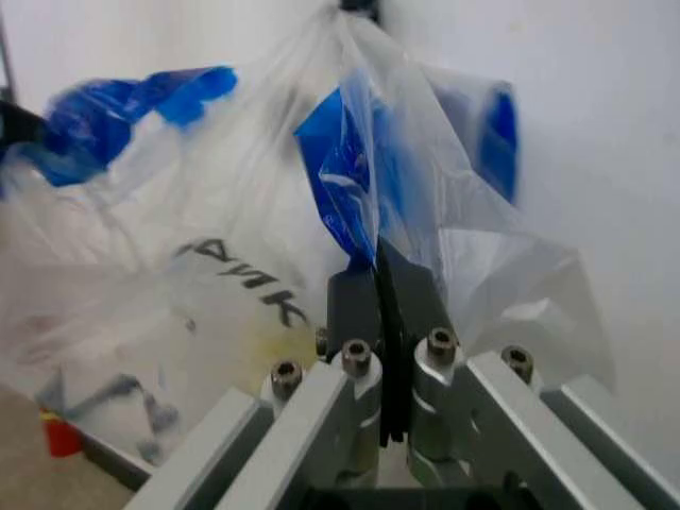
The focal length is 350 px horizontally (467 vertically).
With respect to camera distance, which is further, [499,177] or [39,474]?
[39,474]

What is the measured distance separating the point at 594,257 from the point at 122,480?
0.897 metres

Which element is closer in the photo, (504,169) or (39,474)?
(504,169)

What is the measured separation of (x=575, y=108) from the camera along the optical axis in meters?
0.260

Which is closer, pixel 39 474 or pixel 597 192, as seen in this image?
pixel 597 192

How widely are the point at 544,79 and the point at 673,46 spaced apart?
2.91 inches

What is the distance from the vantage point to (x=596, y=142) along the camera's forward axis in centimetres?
25.8

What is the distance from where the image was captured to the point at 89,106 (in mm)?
190

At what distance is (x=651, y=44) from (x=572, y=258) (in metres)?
0.121

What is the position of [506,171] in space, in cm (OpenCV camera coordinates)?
(14.3, -5.4, 28.6)

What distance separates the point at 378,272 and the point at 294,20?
0.313 meters

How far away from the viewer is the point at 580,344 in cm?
28.2

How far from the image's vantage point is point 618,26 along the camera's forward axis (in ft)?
0.790

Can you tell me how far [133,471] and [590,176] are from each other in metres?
0.860

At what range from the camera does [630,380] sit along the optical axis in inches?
10.66

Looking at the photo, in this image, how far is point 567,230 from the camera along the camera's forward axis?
0.275 metres

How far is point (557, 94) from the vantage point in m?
0.264

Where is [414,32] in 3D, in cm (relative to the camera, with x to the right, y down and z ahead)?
(7.2, -15.2, 30.8)

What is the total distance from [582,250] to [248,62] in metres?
0.367

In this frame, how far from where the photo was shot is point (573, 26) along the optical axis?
25.3 centimetres

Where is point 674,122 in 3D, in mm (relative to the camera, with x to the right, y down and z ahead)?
(235, -70, 235)
